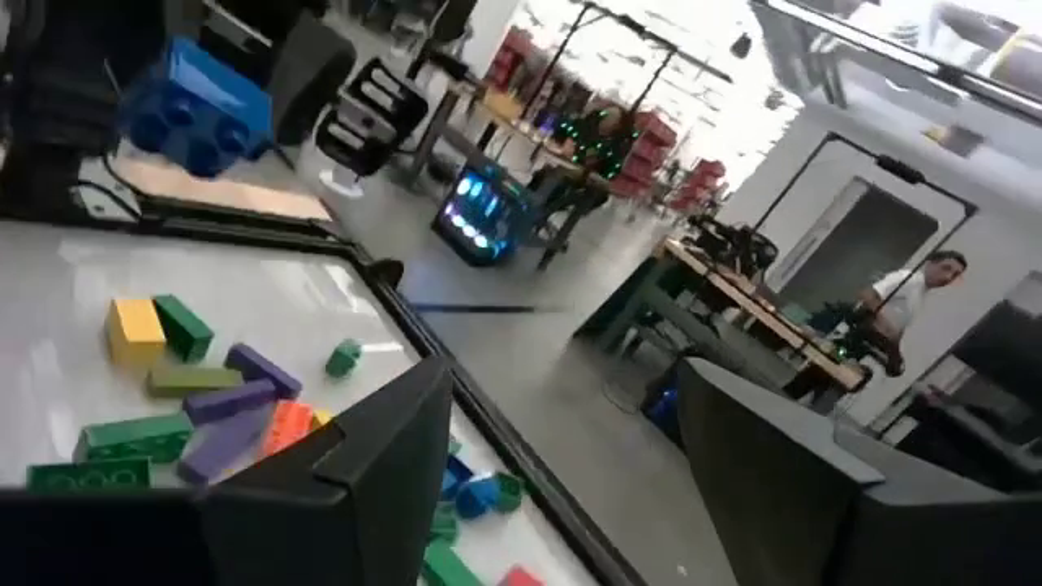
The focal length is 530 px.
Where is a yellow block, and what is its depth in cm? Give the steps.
Pixel: (135, 336)
Opposite edges: (135, 300), (135, 367)
Apparent span = 367 - 300 = 67 px
True span: about 6.0 cm
Depth = focal length * true span / apparent span = 530 * 6.0 / 67 = 47.5 cm
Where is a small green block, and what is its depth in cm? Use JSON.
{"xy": [150, 438], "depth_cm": 37.5}
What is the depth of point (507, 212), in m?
3.334
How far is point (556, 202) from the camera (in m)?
3.497
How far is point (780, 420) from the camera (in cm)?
7.5
